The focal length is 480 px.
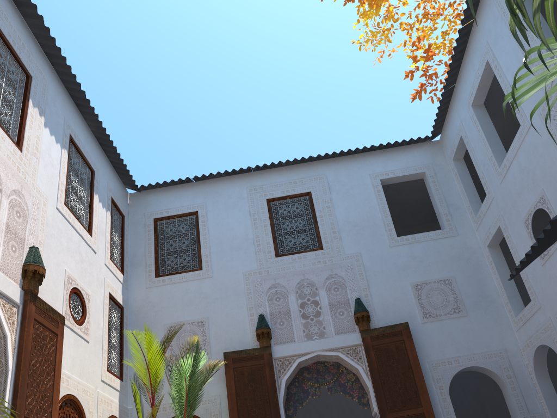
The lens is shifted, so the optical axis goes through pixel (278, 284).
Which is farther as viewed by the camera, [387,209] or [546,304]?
[387,209]

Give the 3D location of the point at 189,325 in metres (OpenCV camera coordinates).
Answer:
(-1.13, 0.52, 6.01)

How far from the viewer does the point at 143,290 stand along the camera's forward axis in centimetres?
631

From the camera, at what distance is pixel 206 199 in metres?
6.88

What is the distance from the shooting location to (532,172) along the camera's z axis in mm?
4663

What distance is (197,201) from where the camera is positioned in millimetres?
6881

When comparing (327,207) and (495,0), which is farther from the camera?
(327,207)

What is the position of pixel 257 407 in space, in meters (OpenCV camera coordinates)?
(-0.24, 1.39, 5.39)

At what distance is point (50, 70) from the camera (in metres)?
5.04

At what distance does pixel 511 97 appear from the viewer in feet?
7.90

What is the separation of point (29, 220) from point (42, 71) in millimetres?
1773

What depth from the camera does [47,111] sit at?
15.7ft

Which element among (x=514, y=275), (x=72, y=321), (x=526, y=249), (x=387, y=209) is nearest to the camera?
(x=514, y=275)

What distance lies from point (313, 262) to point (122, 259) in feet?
8.26

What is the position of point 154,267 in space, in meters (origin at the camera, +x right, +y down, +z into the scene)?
(-1.68, -0.23, 6.44)

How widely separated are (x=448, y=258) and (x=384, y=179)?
149 centimetres

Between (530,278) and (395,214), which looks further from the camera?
(395,214)

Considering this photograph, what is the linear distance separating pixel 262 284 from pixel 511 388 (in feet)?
10.3

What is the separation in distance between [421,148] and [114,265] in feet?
15.0

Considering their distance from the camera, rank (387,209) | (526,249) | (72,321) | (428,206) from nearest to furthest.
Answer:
(72,321)
(526,249)
(387,209)
(428,206)

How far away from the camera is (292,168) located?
6.99m

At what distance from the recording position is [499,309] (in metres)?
5.74

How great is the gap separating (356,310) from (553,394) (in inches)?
90.9
